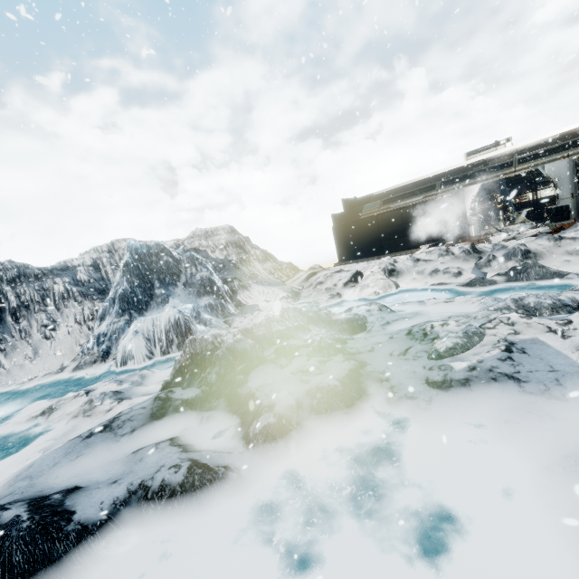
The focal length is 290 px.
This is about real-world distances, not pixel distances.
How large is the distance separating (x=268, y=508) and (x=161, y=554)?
114cm

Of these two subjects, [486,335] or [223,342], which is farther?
[223,342]

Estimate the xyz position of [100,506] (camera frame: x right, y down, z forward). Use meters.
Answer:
(-2.16, 2.48, 3.32)

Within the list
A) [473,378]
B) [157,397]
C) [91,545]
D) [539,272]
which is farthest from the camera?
[539,272]

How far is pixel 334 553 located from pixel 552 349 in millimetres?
4423

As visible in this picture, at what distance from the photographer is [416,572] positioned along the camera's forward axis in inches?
92.9

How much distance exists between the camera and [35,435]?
618cm

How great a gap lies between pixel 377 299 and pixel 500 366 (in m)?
7.61

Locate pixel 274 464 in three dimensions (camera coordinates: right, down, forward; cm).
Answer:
(-19, 223, 369)

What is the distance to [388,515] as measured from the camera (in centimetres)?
287

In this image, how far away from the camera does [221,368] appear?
5.78m

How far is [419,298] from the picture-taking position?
11.3 meters

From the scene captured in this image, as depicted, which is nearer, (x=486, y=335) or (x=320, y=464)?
(x=320, y=464)

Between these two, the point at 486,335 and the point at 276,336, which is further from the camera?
the point at 276,336

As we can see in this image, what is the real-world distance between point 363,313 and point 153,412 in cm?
612

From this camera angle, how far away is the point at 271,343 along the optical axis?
653 cm

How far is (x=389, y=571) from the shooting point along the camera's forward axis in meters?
2.41

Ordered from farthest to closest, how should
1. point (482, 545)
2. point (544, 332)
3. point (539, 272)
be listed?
1. point (539, 272)
2. point (544, 332)
3. point (482, 545)

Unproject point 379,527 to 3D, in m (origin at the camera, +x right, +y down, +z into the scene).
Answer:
(0.86, 2.29, 2.78)

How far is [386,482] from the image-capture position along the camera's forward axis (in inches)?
128

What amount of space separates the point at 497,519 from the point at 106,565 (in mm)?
3766

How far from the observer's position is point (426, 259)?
43.6 ft

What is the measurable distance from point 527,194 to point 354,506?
24.8 meters
